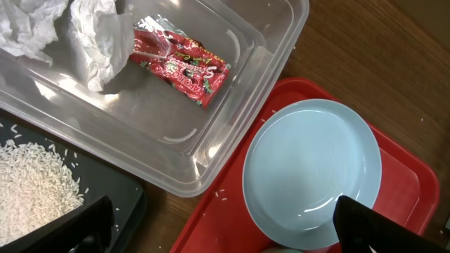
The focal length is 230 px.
If I want the fingers aimed exactly at the red tray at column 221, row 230, how do I shift them without going forward, in inches?
Shift it 0.2 inches to the left and 6.5 inches down.
What is the vertical displacement of the white tissue at column 103, row 36 from the gripper axis in the gripper frame, in inches?
2.2 inches up in the wrist view.
The gripper needs to line up with the light blue bowl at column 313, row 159; what side-to-side move does that take, in inches?
For the light blue bowl: 4.5 inches to the right.
Identify whether the white tissue at column 103, row 36 is left or right of the gripper in the image.
It's left for the white tissue at column 103, row 36.
Can you tell how far the light blue bowl is from the camera, in inches?
Maybe 11.7 inches.
